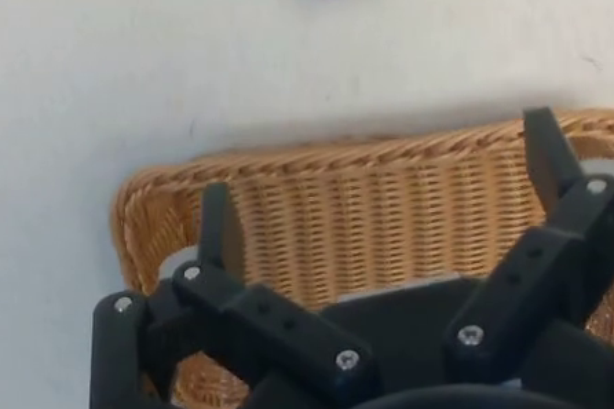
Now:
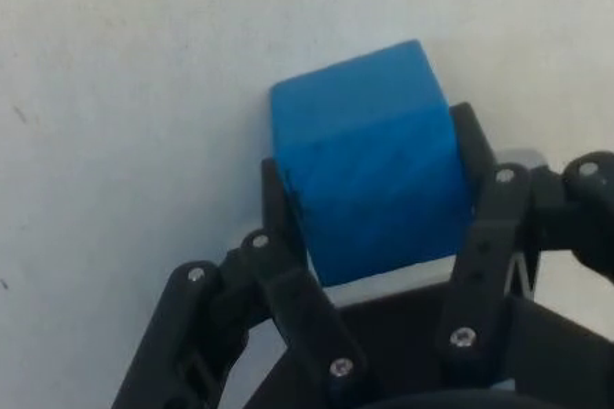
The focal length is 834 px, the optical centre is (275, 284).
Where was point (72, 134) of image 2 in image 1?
out of view
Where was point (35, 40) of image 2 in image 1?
out of view
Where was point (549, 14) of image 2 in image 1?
out of view
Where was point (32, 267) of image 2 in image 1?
out of view
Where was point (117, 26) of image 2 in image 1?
out of view
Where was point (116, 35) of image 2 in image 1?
out of view
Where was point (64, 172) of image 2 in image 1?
out of view
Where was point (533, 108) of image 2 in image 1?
out of view
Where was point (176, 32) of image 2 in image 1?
out of view
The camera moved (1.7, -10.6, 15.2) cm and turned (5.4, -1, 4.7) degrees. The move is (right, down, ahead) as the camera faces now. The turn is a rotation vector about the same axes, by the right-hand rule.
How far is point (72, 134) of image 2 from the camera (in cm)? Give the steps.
Match in image 1: out of view, so can't triangulate
Estimated depth ≈ 27.7 cm
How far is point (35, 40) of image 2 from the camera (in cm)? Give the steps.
Match in image 1: out of view, so can't triangulate
Estimated depth ≈ 26.0 cm
